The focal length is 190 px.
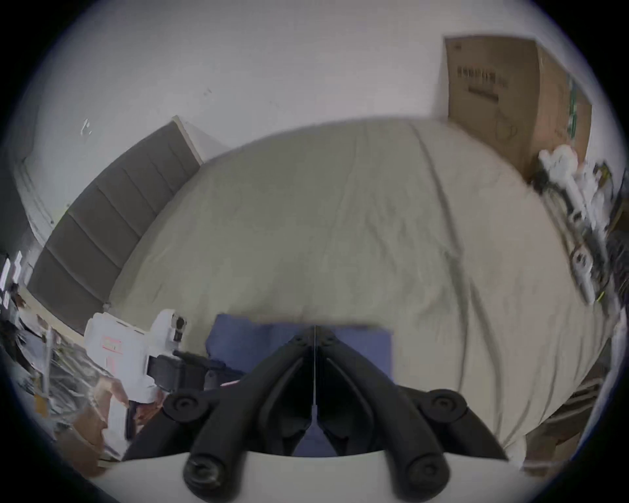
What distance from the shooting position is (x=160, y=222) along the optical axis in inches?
23.04

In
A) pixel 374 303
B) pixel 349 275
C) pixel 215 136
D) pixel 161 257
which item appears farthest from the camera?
pixel 215 136

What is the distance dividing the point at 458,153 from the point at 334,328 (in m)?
0.609

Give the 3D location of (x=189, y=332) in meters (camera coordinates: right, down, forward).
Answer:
(-0.213, 0.138, 0.252)

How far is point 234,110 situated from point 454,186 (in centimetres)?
106.2

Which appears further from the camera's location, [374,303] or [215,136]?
[215,136]

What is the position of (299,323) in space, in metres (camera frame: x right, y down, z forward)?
(-0.019, 0.094, 0.233)

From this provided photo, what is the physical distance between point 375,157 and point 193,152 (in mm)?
1075

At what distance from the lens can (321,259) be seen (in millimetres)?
289

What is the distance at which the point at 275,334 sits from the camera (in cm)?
21.4

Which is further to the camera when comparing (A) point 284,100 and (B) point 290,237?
(A) point 284,100

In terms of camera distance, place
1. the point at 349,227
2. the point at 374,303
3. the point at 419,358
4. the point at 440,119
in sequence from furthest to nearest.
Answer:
the point at 440,119 > the point at 349,227 > the point at 374,303 > the point at 419,358

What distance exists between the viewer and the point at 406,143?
0.484 metres

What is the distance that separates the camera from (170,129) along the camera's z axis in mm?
687

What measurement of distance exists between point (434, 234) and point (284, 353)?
293 millimetres

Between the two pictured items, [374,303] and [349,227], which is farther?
[349,227]

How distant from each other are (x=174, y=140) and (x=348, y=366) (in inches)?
48.69

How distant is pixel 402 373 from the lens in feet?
0.546

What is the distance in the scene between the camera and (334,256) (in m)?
0.288

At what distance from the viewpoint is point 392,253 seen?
0.266 m

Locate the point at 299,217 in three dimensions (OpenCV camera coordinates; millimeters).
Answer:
(-30, -69, 365)

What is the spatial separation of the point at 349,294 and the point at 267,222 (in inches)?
9.16

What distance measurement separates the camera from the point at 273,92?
692mm
